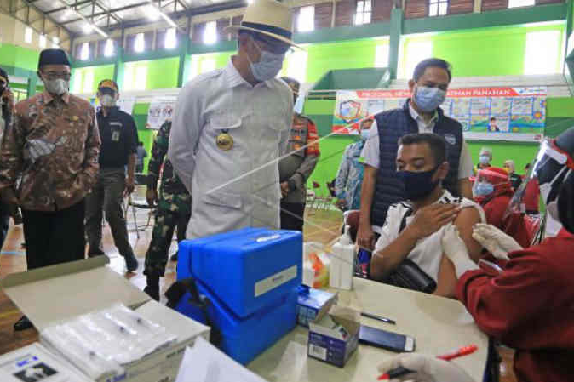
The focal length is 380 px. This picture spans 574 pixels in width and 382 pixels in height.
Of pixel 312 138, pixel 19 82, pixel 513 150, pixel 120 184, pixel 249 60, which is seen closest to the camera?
pixel 249 60

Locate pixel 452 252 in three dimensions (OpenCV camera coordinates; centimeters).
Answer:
(58, 22, 131)

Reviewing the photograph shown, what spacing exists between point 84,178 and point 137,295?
1593 millimetres

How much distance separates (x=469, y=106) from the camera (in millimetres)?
8069

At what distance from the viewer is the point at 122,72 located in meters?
16.9

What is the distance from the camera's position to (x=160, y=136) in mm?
2671

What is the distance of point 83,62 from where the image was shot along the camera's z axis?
1808cm

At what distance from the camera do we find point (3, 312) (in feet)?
7.84

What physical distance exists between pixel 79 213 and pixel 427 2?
37.1ft

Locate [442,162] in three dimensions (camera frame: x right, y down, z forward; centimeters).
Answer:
(67, -12, 161)

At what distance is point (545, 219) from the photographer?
1897 millimetres

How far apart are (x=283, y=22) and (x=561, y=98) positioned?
819 cm

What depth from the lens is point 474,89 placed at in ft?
25.9

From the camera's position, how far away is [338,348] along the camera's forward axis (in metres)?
0.81

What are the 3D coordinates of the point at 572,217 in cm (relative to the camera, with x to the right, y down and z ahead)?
(62, 6, 81)

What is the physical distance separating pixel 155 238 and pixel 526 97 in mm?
7959

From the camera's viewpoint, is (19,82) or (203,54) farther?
(203,54)

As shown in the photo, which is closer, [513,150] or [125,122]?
[125,122]

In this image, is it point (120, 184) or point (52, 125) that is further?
point (120, 184)

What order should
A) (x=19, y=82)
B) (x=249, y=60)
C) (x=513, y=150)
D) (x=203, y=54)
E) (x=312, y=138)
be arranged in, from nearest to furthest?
(x=249, y=60) < (x=312, y=138) < (x=513, y=150) < (x=19, y=82) < (x=203, y=54)

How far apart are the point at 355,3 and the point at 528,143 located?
6891mm

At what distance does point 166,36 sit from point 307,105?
8.71 meters

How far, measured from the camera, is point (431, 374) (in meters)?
0.68
